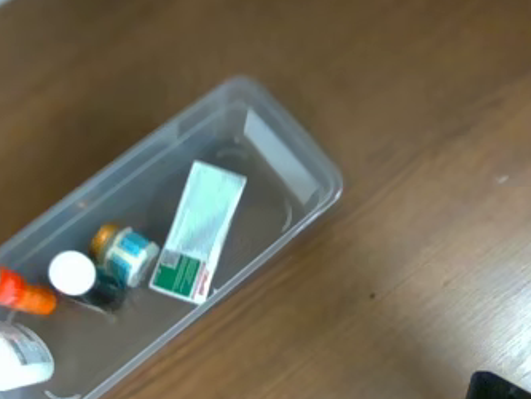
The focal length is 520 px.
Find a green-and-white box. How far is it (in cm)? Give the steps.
Pixel: (188, 259)
Edges: (175, 297), (220, 169)
Apparent span = √((220 - 175)² + (297 - 169)²) = 136 px
Real span ≈ 12.2 cm
Distance = focal length × real span / apparent span = 520 × 12.2 / 136 = 46.6 cm
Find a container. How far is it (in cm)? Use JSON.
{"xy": [235, 131], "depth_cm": 49.4}
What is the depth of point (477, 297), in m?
0.481
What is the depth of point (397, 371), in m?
0.465
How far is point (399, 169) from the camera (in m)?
0.512
